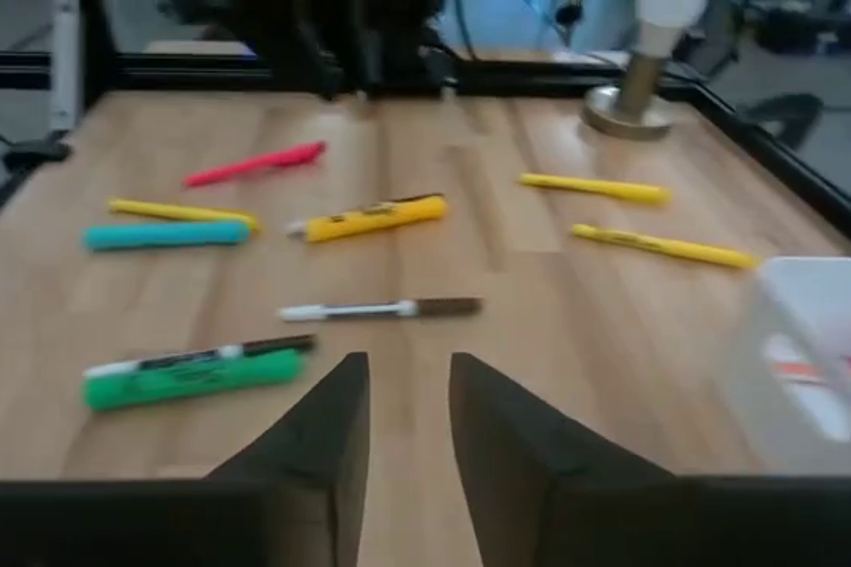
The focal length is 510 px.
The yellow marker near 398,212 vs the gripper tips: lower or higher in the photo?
Higher.
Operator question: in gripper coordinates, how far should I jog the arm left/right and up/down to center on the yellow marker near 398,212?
Right by 0.016 m, down by 0.033 m.
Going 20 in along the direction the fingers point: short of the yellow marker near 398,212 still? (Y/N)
N.
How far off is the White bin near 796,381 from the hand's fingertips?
Roughly 0.245 m.
